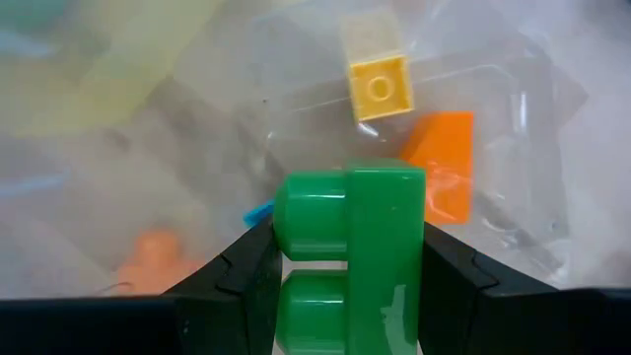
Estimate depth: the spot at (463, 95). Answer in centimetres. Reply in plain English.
In camera coordinates, the spot at (463, 95) has a depth of 20.5 cm.
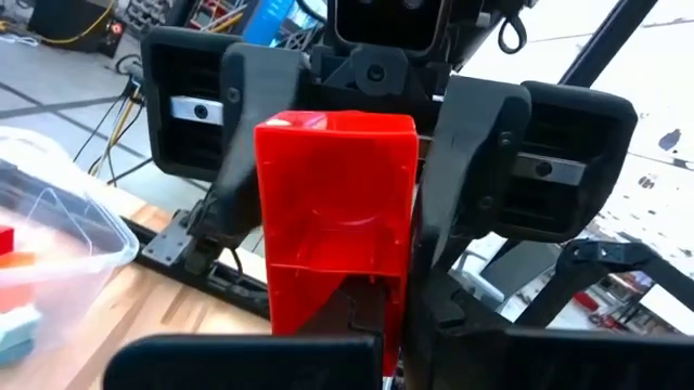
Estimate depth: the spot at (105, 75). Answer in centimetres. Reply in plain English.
In camera coordinates, the spot at (105, 75) has a depth of 376.5 cm.
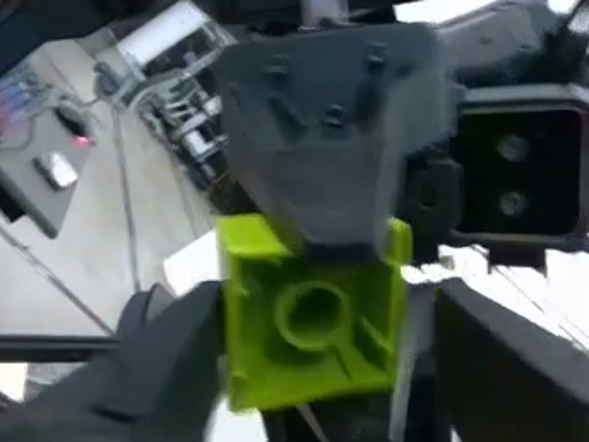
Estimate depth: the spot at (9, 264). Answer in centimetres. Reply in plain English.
In camera coordinates, the spot at (9, 264) has a depth of 242.9 cm.
